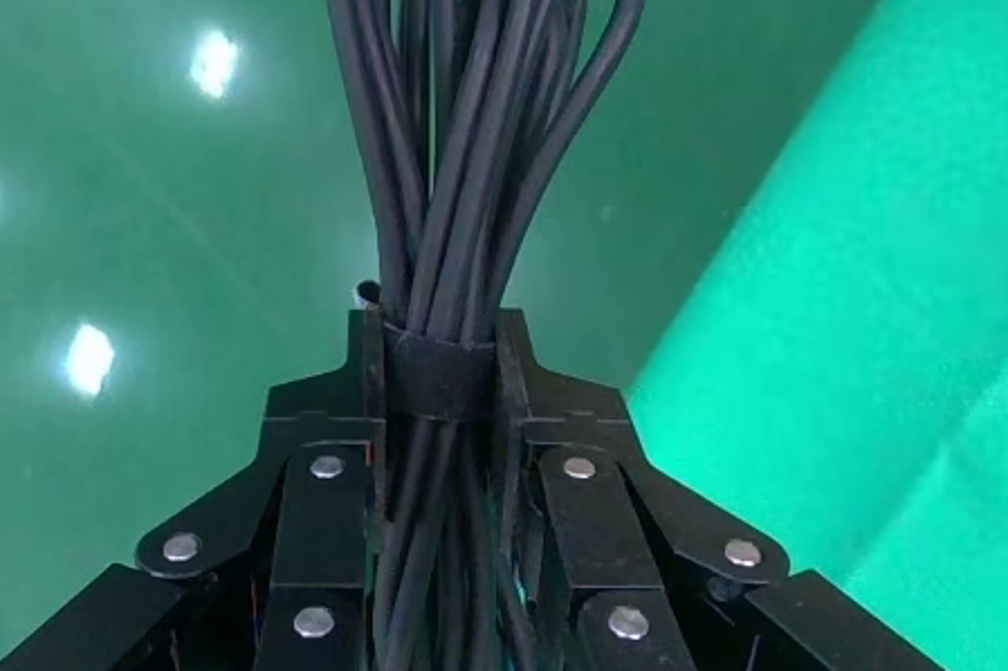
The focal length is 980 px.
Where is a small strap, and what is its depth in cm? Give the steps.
Location: (438, 371)
Edges: (434, 418), (439, 342)
Apparent size = sqrt((439 - 434)^2 + (418 - 342)^2) = 76 px
Real size ≈ 1.2 cm
Distance from the camera = focal length * real size / apparent size = 980 * 1.2 / 76 = 15.5 cm
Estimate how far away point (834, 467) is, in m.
0.378
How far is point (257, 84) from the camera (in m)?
0.629
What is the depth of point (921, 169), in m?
0.356
